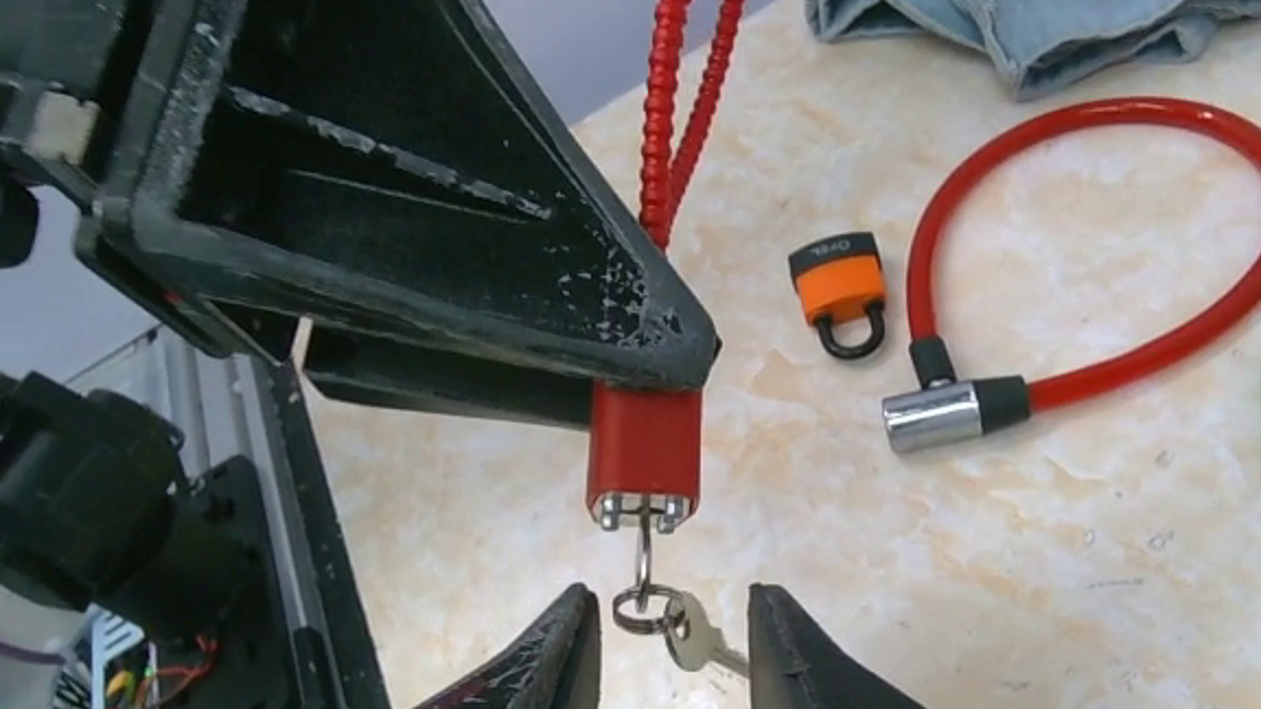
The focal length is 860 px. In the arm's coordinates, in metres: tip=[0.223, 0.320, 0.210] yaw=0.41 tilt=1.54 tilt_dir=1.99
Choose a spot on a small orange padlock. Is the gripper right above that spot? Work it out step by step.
Small orange padlock: pixel (839, 281)
Spot straight below the gripper: (687, 617)
Gap right in the image ≈ 0.029 m
Gap up in the image ≈ 0.269 m
Image right, in the arm's axes = (cos(yaw), sin(yaw)) = (cos(0.41), sin(0.41)) = (0.917, 0.399)
Image up, in the arm's axes = (-sin(yaw), cos(yaw)) = (-0.399, 0.917)
Move = gap right · image right + gap up · image up = 0.029 · (0.917, 0.399) + 0.269 · (-0.399, 0.917) = (-0.081, 0.258) m
New position = tip + move = (0.223, 0.320) + (-0.081, 0.258) = (0.142, 0.578) m
Length of the move = √((-0.081)² + 0.258²) = 0.270 m
Lined up (within 0.02 m)? 0.270 ≥ 0.02, so no
